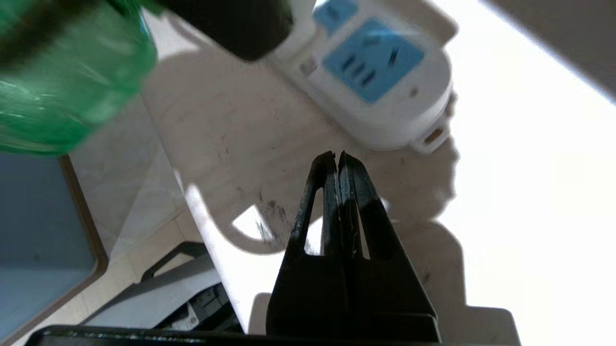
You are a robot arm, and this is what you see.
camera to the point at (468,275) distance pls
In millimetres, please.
~132 mm
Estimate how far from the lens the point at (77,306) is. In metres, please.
~1.086 m
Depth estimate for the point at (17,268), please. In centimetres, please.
~82.4 cm
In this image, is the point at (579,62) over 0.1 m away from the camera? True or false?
True
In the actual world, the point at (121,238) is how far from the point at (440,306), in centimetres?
~126.7 cm
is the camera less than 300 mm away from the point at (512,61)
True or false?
True
